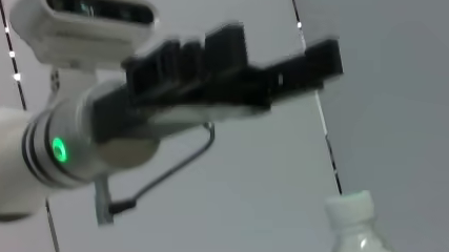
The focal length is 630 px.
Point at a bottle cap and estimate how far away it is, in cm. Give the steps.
Location: (348, 209)
Edge pixels: (327, 213), (373, 205)
Span in the image = √((373 - 327)² + (213 - 205)²) = 47 px
Actual span ≈ 3.2 cm
Distance from the camera = focal length · actual span / span in the image = 630 · 3.2 / 47 = 42.9 cm
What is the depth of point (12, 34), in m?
0.816
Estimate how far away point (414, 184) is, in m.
0.828
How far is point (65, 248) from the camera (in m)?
0.815
